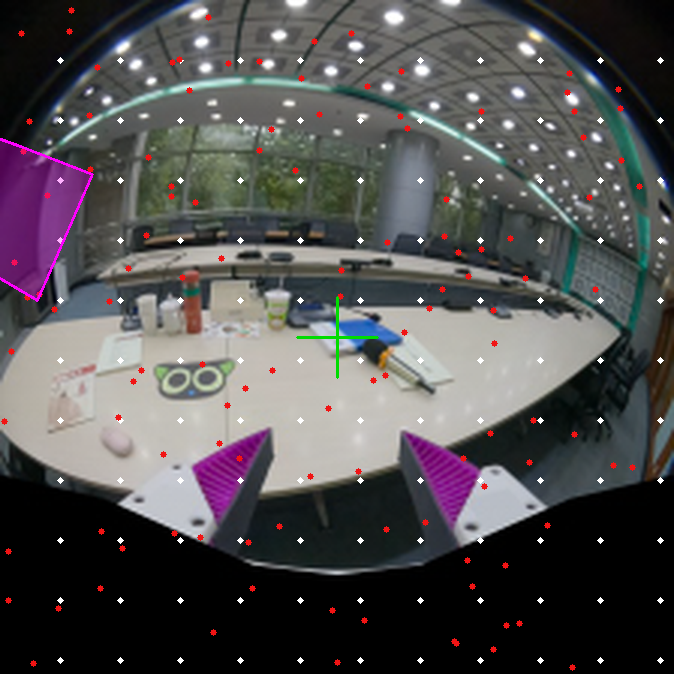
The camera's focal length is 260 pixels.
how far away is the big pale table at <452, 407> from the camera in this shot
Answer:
About 0.67 m.
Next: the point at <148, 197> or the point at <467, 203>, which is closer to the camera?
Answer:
The point at <148, 197>, by the look of it.
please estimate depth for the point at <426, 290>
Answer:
I'd say 3.73 m.
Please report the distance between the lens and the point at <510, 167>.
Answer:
About 3.91 m.
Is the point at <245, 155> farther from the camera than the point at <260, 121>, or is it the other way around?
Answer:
My answer is the point at <245, 155>.
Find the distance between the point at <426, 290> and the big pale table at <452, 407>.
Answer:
~3.33 m
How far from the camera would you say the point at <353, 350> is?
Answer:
The depth is 0.86 m.
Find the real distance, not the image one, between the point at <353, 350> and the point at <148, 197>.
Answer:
Approximately 5.52 m.
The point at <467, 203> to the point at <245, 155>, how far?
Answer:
My estimate is 6.50 m.
